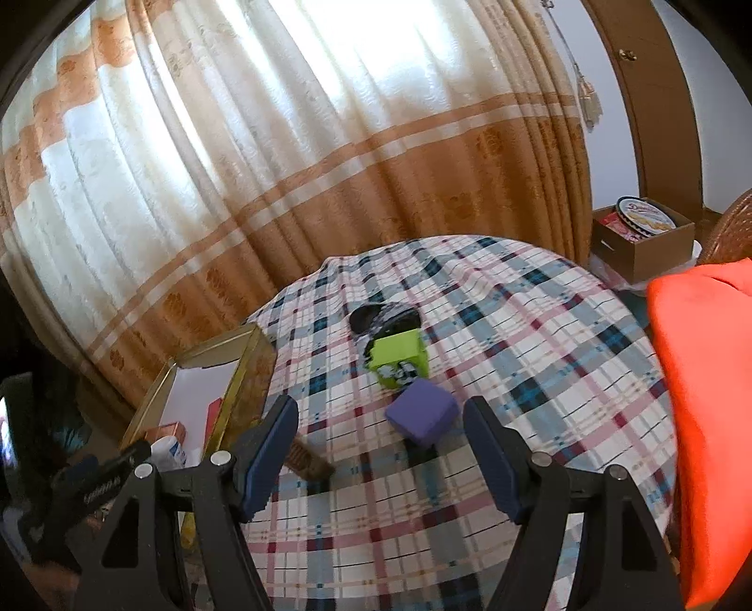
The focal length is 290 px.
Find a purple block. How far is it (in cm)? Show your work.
Position in the image: (424, 412)
Edges: (402, 434), (445, 390)
Size in the image = sqrt((445 - 402)^2 + (434 - 390)^2) = 62 px
Actual size ≈ 4.1 cm
Distance = focal length * actual size / size in the image = 290 * 4.1 / 62 = 19.2 cm
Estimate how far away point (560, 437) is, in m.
0.136
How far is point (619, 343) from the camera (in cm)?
15.4
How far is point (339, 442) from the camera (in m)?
0.214
